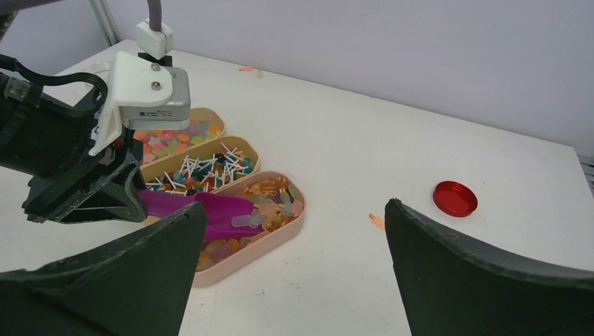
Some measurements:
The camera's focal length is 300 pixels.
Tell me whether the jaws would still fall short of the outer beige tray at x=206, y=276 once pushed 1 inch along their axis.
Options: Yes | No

Yes

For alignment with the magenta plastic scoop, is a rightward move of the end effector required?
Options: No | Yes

No

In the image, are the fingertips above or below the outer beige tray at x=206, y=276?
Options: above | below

above

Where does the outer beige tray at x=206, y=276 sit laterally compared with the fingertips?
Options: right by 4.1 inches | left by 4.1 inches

left by 4.1 inches

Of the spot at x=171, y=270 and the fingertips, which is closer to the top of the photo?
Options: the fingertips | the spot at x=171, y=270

the fingertips

